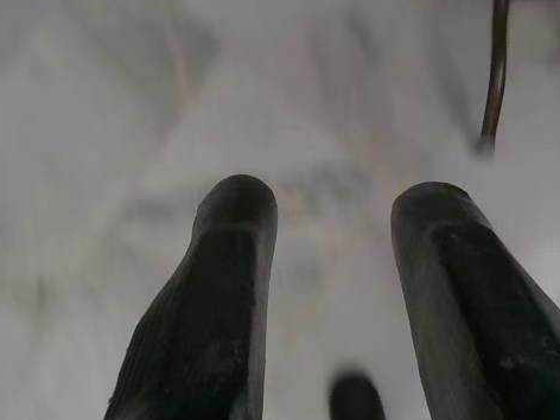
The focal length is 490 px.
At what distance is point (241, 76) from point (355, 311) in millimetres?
421

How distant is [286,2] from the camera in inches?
32.56

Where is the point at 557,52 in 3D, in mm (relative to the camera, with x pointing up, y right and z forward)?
(270, 477, 790)

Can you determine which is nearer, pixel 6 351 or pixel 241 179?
pixel 241 179

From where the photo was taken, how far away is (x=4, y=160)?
2.666 feet

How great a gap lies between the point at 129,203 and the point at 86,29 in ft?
1.120

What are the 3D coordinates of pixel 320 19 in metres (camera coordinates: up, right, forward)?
(0.331, 0.071, 0.816)

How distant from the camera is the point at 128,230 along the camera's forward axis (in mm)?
732

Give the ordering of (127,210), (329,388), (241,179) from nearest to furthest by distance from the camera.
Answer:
(241,179) → (329,388) → (127,210)

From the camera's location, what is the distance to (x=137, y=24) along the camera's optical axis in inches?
32.91

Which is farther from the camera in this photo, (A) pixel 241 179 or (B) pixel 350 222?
(B) pixel 350 222

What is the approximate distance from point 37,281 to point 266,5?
1.896 feet

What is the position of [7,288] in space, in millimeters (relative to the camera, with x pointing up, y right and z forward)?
(-114, -395, 723)

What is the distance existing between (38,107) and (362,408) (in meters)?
0.702

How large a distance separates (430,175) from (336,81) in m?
0.218

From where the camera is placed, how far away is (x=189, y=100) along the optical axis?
0.799m

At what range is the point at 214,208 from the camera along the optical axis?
0.090 metres

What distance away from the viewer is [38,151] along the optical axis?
2.659ft

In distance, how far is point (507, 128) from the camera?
2.417 ft

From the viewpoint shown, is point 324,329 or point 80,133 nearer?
point 324,329

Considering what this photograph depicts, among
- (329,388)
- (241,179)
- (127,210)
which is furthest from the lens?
(127,210)

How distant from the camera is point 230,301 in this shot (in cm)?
6.4

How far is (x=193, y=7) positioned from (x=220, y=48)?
94 mm
